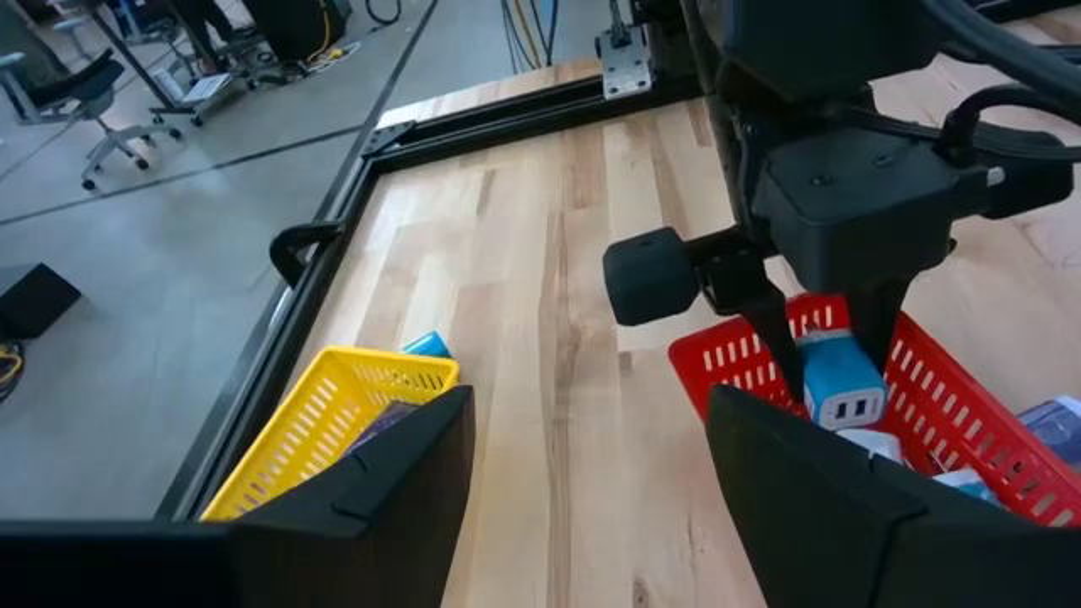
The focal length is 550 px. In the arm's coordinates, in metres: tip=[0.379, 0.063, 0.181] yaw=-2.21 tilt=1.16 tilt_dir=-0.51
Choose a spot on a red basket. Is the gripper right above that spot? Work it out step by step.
Red basket: pixel (955, 428)
Spot straight below the gripper: below the picture
Offset right in the picture ≈ 0.128 m
Offset up in the picture ≈ 0.067 m
Picture right, in the arm's axes = (cos(yaw), sin(yaw)) = (cos(-2.21), sin(-2.21)) = (-0.597, -0.803)
Picture up, in the arm's axes = (-sin(yaw), cos(yaw)) = (0.803, -0.597)
Move = offset right × picture right + offset up × picture up = 0.128 × (-0.597, -0.803) + 0.067 × (0.803, -0.597) = (-0.023, -0.143) m
Goal = tip + move = (0.379, 0.063) + (-0.023, -0.143) = (0.356, -0.080) m
Length of the move = √((-0.023)² + (-0.143)²) = 0.145 m
Lined up (within 0.02 m)? 0.145 ≥ 0.02, so no
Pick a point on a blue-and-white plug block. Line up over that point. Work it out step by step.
Blue-and-white plug block: pixel (841, 380)
Spot straight below the gripper: below the picture
Offset right in the picture ≈ 0.089 m
Offset up in the picture ≈ 0.088 m
Picture right, in the arm's axes = (cos(yaw), sin(yaw)) = (cos(-2.21), sin(-2.21)) = (-0.597, -0.803)
Picture up, in the arm's axes = (-sin(yaw), cos(yaw)) = (0.803, -0.597)
Move = offset right × picture right + offset up × picture up = 0.089 × (-0.597, -0.803) + 0.088 × (0.803, -0.597) = (0.018, -0.124) m
Goal = tip + move = (0.379, 0.063) + (0.018, -0.124) = (0.397, -0.061) m
Length of the move = √(0.018² + (-0.124)²) = 0.125 m
Already lined up (within 0.02 m)? 0.125 ≥ 0.02, so no
